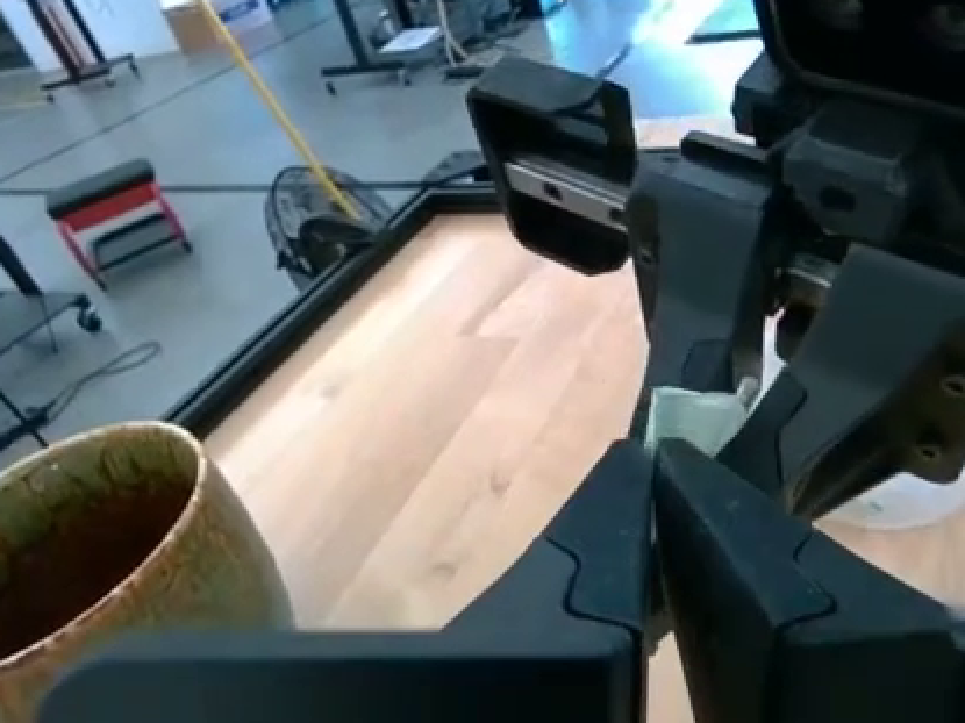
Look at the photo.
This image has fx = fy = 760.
For the fingers to line up with the brown mug, the hand should shift 18.7 centimetres to the left.
Along the gripper's pointing direction, the brown mug lies ahead of the fingertips by 13.6 centimetres.
In the wrist view, the vertical jog that puts the tool tip in line with the brown mug is 11.3 centimetres down.
